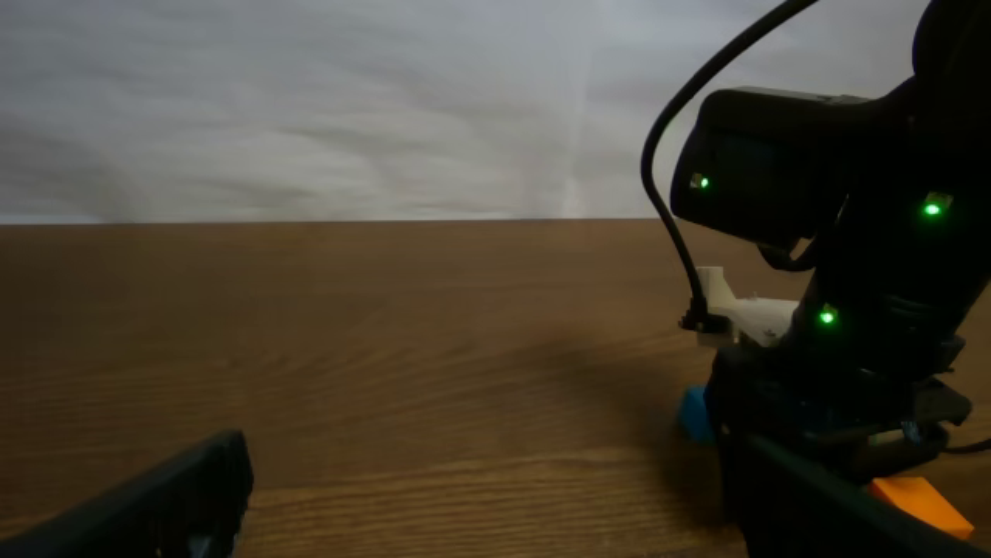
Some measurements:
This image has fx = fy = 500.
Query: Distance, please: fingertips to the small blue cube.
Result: 29.9 centimetres
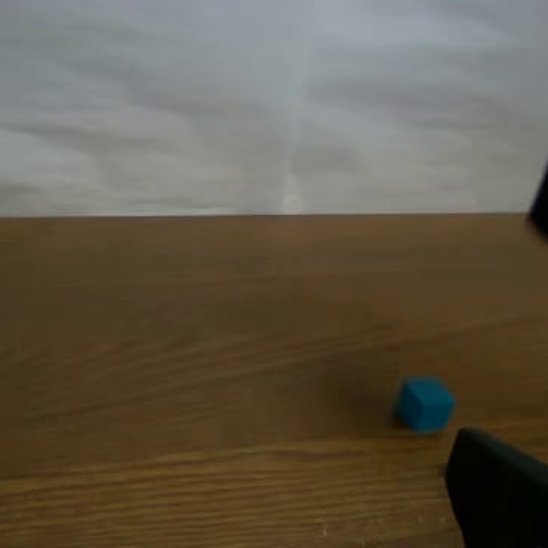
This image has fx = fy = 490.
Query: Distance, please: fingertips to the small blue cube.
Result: 29.1 centimetres
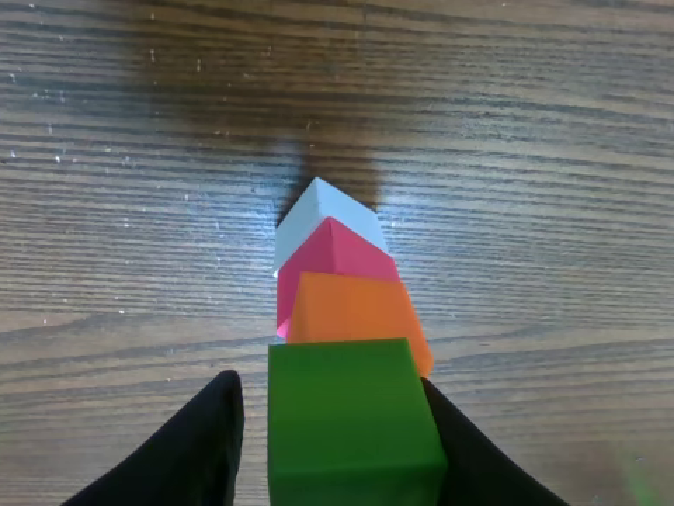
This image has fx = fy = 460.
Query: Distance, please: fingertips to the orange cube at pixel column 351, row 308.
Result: 1.9 centimetres
